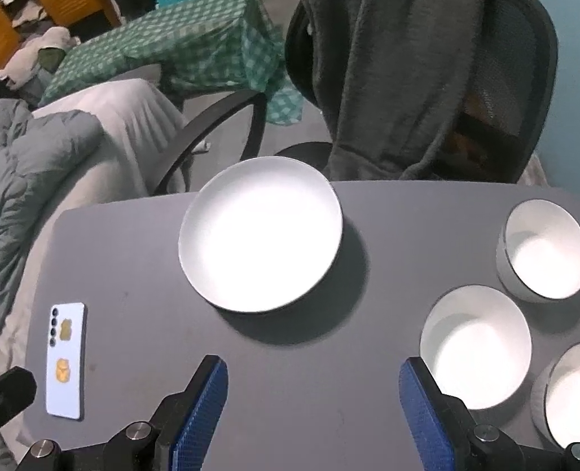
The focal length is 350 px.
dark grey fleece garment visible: Yes
